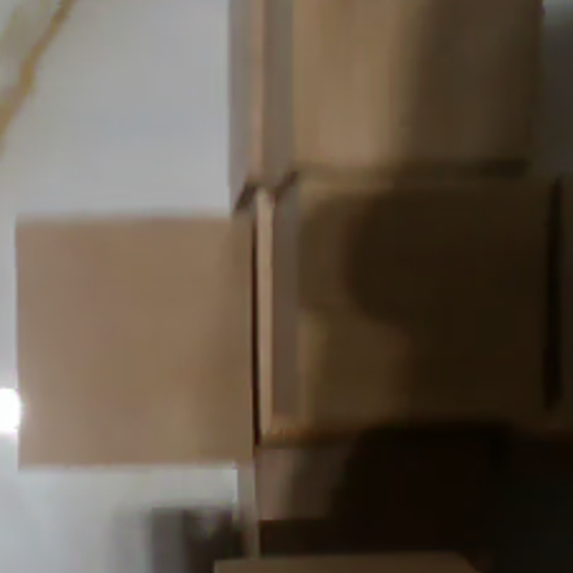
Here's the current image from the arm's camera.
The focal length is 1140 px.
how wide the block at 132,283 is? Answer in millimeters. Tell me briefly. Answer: The real-world width of the block at 132,283 is close to 56 mm.
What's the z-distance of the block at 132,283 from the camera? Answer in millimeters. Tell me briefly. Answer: From where the picture was taken, the block at 132,283 is about 272 mm away.
